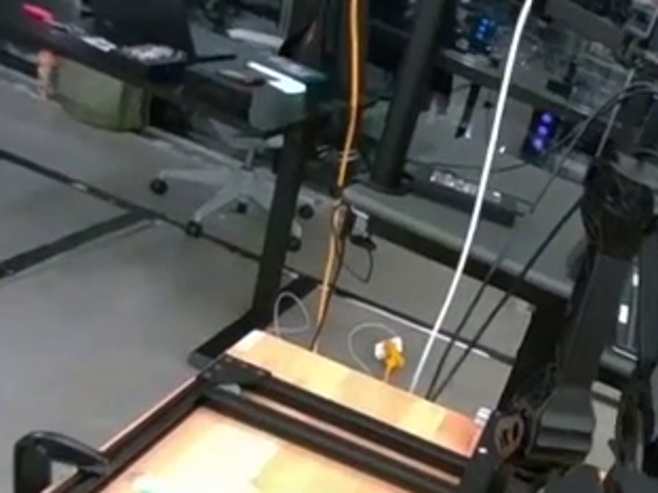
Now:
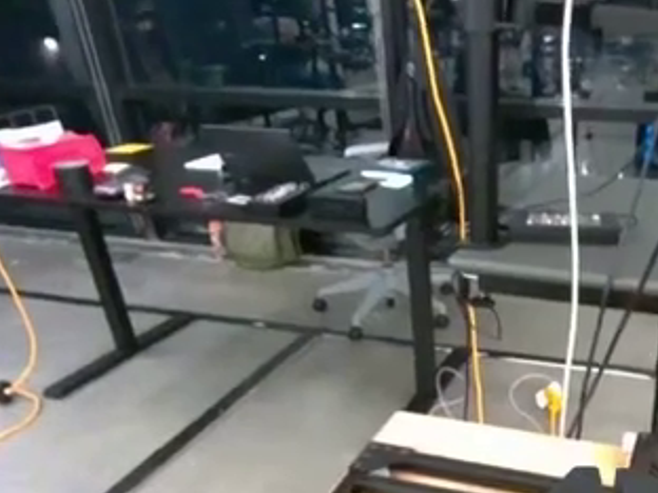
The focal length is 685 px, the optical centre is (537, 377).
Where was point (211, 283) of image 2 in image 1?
[27, 121]
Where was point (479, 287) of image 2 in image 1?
[366, 227]
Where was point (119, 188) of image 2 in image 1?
out of view
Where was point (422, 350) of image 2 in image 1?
[269, 269]
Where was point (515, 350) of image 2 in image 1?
[367, 296]
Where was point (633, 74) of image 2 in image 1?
[540, 57]
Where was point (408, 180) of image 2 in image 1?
[300, 88]
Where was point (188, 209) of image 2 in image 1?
[29, 30]
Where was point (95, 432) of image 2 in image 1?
out of view
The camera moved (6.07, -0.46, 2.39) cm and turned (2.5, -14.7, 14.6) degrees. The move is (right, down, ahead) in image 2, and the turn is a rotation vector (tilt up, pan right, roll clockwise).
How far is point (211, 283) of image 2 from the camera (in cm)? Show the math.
In image 1: (27, 121)
Lens distortion: too large to triangulate
Depth ≈ 361.8 cm
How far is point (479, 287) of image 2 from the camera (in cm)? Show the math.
In image 1: (366, 227)
Lens distortion: small
Corrected for the turn = (366, 227) rotated by (-2.5, 14.7, -14.6) degrees = (517, 287)
Parallax in x = 517 − 479 = 38 px
Pixels from centre = 517 − 537 = -20 px
Depth = (focal length × move right − pixels from centre × move ahead) ÷ parallax = (685 × 6.07 − (-20) × 2.39) ÷ 38 = (4157.95 − (-47.8)) ÷ 38 = 4205.75 ÷ 38 = 110.7 cm
